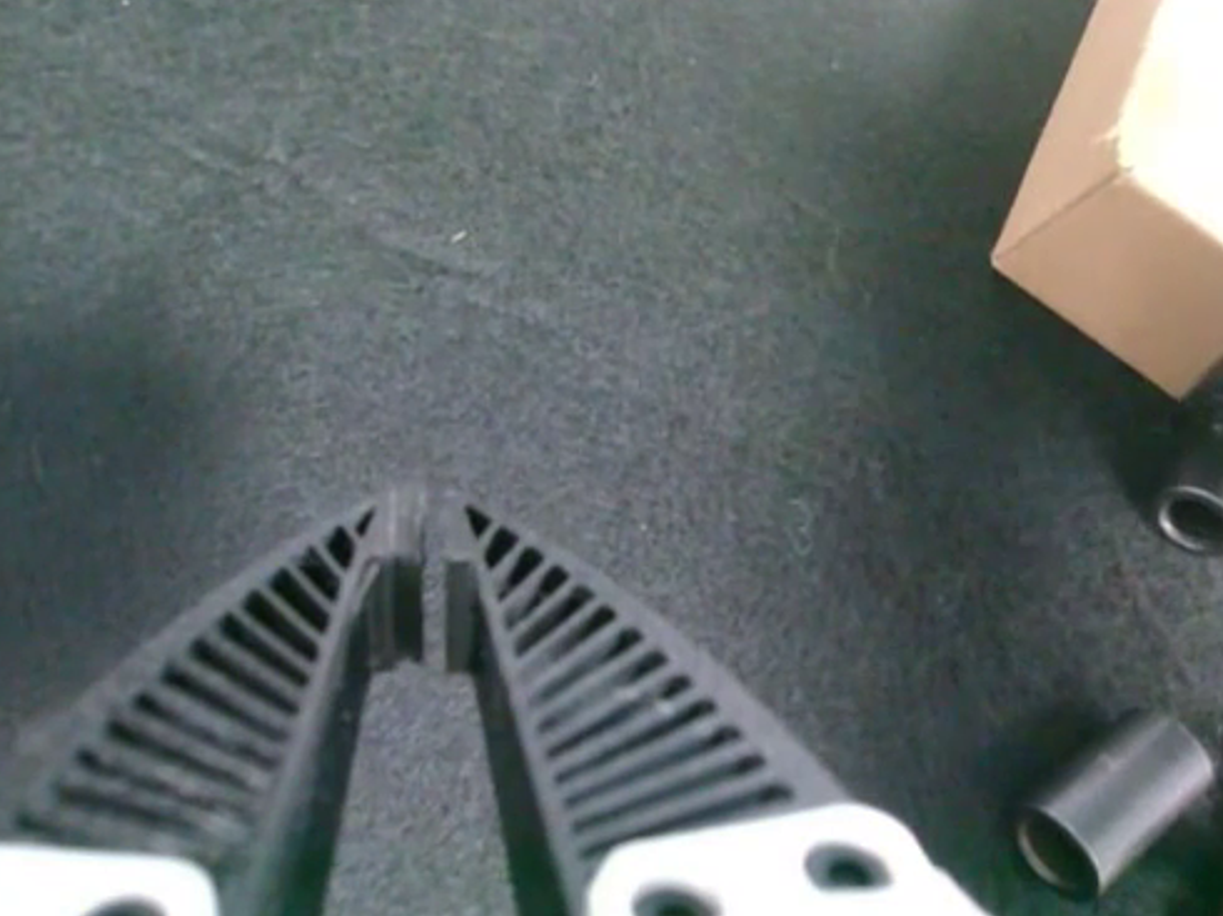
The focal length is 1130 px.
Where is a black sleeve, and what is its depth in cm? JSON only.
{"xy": [1111, 804], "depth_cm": 18.5}
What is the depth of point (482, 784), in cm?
16.9
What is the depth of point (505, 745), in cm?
9.8
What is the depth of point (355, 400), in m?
0.185
